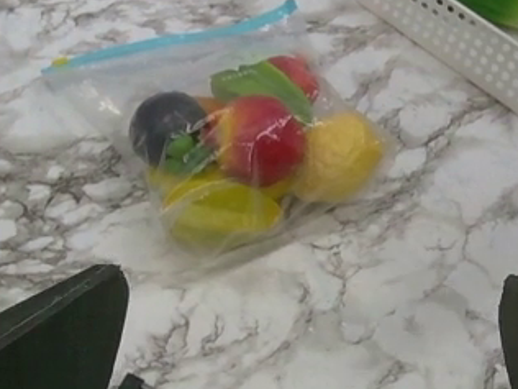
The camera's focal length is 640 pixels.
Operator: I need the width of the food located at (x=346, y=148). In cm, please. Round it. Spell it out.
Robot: Six centimetres.
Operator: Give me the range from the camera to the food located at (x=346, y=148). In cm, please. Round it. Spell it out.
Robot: Fifty-three centimetres.
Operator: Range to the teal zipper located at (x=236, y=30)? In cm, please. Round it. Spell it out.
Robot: Sixty-seven centimetres.
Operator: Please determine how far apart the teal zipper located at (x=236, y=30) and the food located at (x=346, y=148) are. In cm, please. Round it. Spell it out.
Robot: Twenty-three centimetres.
